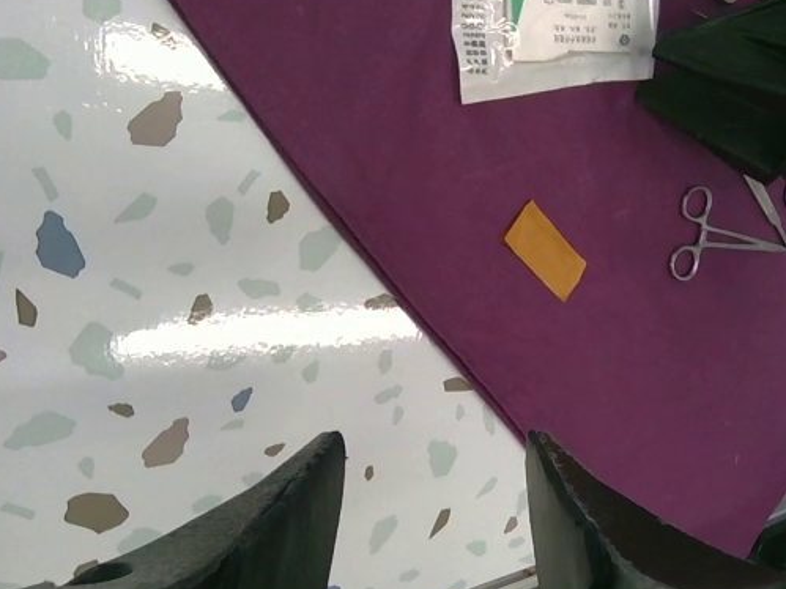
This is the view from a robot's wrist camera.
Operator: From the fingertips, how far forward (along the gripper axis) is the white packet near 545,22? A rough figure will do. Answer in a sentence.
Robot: For the fingertips to be even with the white packet near 545,22, the arm must advance 21cm.
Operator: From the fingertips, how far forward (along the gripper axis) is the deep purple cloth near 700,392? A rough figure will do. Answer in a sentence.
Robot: For the fingertips to be even with the deep purple cloth near 700,392, the arm must advance 17cm.
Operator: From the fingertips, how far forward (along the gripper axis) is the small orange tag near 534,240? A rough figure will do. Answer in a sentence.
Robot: For the fingertips to be even with the small orange tag near 534,240, the arm must advance 16cm.
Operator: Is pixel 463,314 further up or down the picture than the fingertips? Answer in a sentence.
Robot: In the picture, pixel 463,314 appears further up.
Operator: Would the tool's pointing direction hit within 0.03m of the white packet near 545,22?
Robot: no
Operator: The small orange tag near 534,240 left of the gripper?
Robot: no
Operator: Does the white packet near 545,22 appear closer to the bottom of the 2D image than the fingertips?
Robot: No.
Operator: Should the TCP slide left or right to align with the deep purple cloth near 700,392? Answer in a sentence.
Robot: Aligning the TCP with the deep purple cloth near 700,392 requires a shift to the right.
